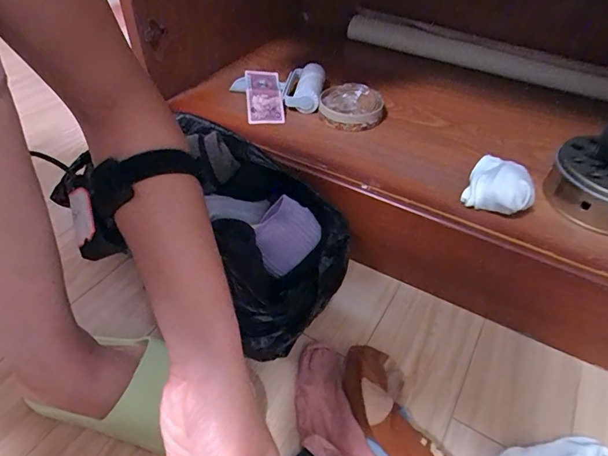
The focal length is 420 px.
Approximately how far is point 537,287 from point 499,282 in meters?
0.043

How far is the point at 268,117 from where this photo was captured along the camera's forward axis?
0.656m

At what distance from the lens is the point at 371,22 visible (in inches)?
38.24

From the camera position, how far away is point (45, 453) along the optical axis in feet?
1.455

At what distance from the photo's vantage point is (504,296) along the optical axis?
53.4 cm

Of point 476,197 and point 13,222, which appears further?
point 476,197

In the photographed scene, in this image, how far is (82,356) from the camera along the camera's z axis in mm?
408

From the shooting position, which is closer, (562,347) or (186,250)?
(186,250)

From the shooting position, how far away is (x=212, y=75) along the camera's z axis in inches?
28.52

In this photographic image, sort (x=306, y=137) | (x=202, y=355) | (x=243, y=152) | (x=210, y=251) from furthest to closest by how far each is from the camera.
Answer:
(x=306, y=137) > (x=243, y=152) > (x=210, y=251) > (x=202, y=355)

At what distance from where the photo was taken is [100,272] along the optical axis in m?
0.549

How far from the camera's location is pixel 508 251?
49.9 centimetres

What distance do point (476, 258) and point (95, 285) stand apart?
49.4 cm

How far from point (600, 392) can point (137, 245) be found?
22.14 inches

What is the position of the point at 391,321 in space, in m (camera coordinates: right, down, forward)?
(0.135, 0.145, 0.644)

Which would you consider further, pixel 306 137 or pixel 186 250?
pixel 306 137

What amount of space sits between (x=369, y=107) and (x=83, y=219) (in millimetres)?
453

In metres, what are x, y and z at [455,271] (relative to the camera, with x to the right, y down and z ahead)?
(0.199, 0.057, 0.547)

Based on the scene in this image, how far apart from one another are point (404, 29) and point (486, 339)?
0.648 m

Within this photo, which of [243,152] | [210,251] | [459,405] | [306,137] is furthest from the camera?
[306,137]

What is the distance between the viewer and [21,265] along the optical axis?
30.8 cm

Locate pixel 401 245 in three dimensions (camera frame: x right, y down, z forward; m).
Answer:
(0.133, 0.023, 0.567)

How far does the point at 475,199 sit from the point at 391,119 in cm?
22.5
